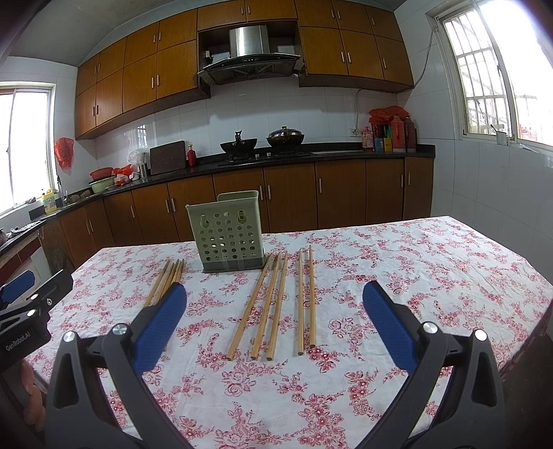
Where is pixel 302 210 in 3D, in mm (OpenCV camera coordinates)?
(200, -107, 1549)

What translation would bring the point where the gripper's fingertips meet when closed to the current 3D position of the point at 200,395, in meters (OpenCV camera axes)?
(-0.078, 0.140, 0.027)

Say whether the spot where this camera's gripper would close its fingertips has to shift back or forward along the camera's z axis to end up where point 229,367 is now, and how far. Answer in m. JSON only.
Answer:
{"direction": "forward", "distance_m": 0.066}

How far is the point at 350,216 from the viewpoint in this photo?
157.9 cm

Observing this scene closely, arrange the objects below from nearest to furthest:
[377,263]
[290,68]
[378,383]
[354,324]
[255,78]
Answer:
[378,383] → [354,324] → [377,263] → [290,68] → [255,78]

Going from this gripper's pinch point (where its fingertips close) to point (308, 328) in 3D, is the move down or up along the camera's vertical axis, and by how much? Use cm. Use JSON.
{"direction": "down", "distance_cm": 9.4}

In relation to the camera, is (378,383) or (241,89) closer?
(378,383)

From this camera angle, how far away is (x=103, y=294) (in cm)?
31.4

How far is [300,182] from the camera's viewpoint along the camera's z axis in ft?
4.846

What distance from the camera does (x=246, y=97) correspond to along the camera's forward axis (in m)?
1.723

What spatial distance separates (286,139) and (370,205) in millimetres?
833

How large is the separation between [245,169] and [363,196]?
90.6 centimetres

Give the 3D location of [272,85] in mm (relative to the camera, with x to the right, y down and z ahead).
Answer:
(-33, -1317, 1694)

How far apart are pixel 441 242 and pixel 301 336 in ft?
1.342

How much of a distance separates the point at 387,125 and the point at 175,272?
6.826ft

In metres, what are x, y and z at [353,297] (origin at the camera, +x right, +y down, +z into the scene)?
(0.115, 0.107, 0.288)

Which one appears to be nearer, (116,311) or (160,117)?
(116,311)

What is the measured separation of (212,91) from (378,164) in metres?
1.632

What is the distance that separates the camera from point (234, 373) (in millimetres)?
187

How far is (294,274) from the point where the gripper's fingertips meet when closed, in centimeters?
24.5

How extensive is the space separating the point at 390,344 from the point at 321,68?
6.105ft

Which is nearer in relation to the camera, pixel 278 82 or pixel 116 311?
pixel 116 311

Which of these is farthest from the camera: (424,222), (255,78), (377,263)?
(255,78)

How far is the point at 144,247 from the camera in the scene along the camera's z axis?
1.697ft

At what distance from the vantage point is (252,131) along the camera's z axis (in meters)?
1.837

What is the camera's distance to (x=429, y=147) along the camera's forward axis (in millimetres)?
1443

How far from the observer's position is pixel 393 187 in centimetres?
150.1
